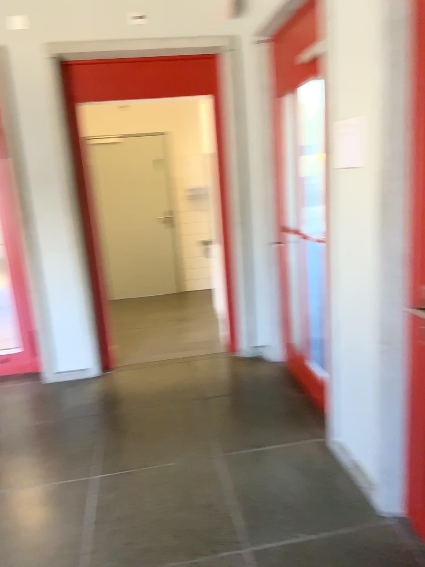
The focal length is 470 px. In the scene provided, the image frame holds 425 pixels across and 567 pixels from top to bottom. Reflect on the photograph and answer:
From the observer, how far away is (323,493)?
2227mm

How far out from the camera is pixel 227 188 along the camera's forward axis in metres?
3.74

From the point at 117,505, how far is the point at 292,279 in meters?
1.90

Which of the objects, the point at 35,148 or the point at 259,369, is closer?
the point at 35,148

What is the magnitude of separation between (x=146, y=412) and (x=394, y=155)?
2.24 meters

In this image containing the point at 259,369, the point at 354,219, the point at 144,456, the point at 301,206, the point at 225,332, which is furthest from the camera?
the point at 225,332

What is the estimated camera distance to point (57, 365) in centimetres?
376

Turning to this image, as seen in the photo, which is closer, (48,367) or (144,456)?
(144,456)

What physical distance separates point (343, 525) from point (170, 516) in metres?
0.77

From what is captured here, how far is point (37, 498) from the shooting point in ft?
7.76

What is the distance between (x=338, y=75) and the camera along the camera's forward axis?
2.10 metres

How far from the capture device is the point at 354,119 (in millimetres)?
2025

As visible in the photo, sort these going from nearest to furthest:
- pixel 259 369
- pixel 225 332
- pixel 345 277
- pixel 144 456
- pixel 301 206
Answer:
1. pixel 345 277
2. pixel 144 456
3. pixel 301 206
4. pixel 259 369
5. pixel 225 332

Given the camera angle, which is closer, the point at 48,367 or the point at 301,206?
the point at 301,206

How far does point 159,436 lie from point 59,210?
181 centimetres

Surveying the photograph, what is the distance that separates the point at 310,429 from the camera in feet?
9.09

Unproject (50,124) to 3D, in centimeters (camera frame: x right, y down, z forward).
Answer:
(-116, -110, 340)

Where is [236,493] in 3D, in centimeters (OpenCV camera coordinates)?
(12, 104, 227)

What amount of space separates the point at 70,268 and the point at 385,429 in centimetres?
253

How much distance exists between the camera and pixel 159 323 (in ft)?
16.4

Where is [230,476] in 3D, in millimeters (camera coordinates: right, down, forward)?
(95, 1015, 2406)

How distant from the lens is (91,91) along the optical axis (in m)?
3.47

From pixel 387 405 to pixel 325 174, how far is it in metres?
1.10
